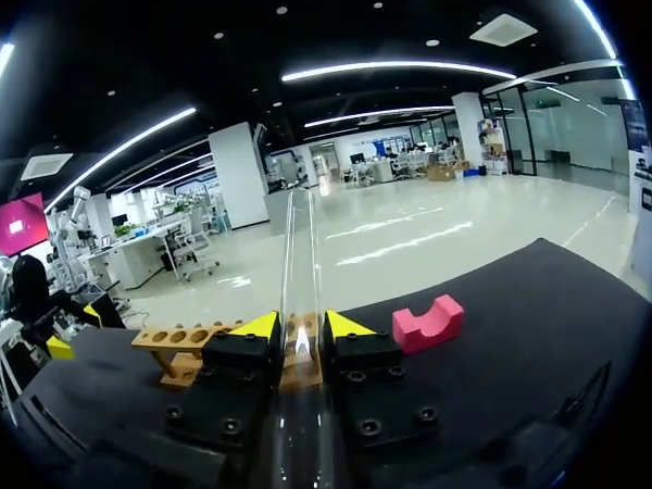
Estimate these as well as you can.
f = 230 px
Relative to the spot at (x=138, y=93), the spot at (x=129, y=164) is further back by 2.2 meters.
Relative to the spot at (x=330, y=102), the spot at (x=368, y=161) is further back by 0.8 meters.
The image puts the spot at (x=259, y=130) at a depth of 4.7 meters.
